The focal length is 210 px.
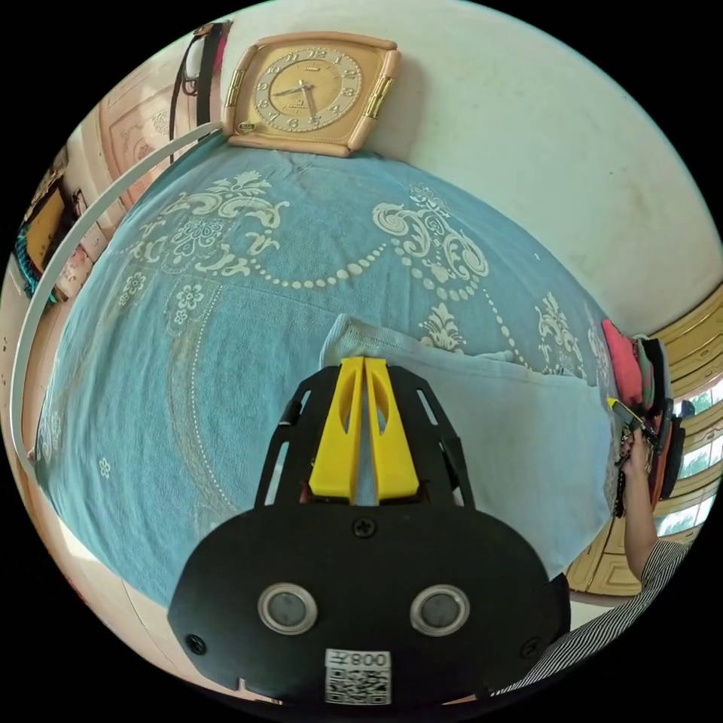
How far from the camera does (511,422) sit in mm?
316

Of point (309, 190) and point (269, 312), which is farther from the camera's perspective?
point (309, 190)

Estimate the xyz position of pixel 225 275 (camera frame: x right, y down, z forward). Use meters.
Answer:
(-0.219, -0.142, 0.269)

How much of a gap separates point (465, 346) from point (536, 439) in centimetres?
24.6

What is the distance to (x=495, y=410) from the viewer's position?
312 millimetres

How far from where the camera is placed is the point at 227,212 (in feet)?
0.988

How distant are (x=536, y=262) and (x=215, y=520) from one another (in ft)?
3.491

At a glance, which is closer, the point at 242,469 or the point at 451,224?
the point at 242,469

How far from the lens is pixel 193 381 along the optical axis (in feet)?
0.714

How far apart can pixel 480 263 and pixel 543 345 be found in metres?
0.269

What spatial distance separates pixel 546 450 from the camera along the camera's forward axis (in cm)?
32.7

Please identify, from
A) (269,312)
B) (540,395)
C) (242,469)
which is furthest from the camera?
(540,395)

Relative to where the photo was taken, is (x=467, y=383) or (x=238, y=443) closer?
(x=238, y=443)

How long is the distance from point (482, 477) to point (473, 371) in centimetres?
17.1

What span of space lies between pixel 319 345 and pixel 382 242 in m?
0.252

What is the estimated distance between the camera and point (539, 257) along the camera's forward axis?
1.951 feet

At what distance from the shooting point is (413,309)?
0.341 meters

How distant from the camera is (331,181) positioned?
1.292 ft

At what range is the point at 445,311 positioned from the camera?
1.186 feet

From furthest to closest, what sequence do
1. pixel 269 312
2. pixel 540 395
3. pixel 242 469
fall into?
pixel 540 395, pixel 269 312, pixel 242 469

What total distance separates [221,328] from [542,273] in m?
0.934

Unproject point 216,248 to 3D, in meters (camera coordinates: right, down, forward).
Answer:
(-0.258, -0.204, 0.276)

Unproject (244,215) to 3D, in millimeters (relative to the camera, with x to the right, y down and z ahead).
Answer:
(-237, -294, 308)
